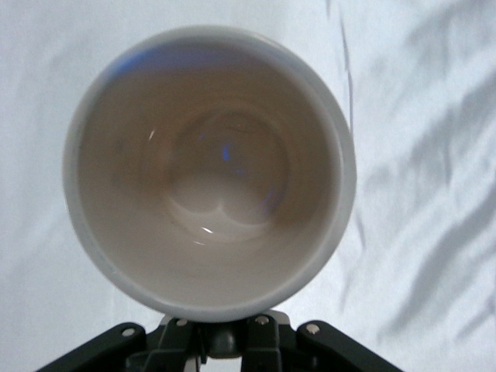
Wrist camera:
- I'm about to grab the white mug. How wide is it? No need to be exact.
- roughly 0.10 m
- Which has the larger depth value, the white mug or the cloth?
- The cloth is the farther one.
